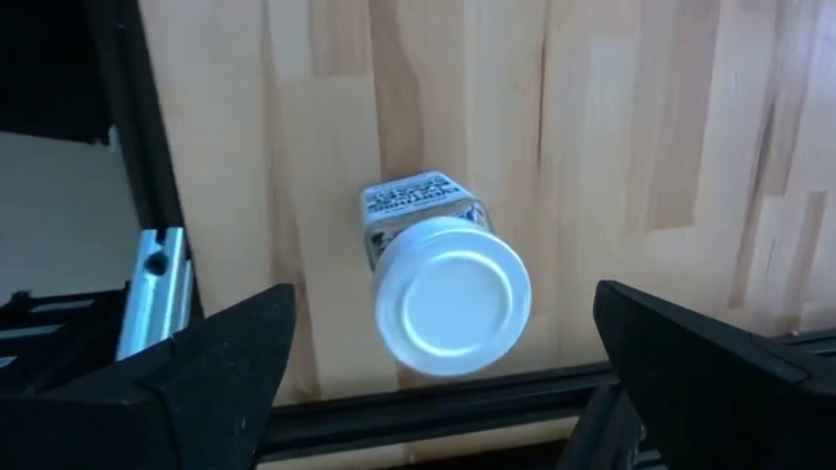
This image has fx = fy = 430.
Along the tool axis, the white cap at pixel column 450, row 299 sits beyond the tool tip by 5 millimetres.
